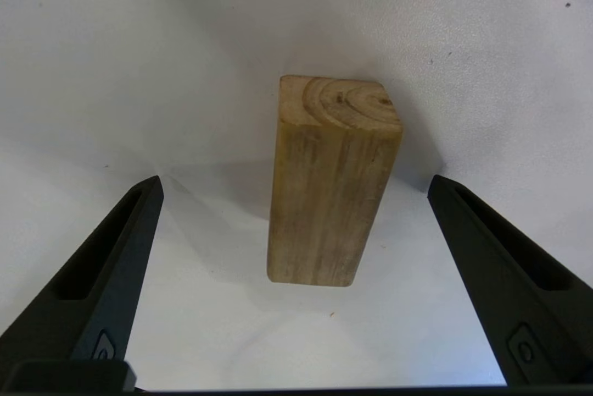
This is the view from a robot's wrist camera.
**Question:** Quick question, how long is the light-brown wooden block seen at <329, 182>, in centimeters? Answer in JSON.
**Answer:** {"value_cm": 6.4}

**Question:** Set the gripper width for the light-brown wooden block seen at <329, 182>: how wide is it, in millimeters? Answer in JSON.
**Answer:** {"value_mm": 29}

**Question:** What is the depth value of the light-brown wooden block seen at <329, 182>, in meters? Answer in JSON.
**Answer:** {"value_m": 0.090}

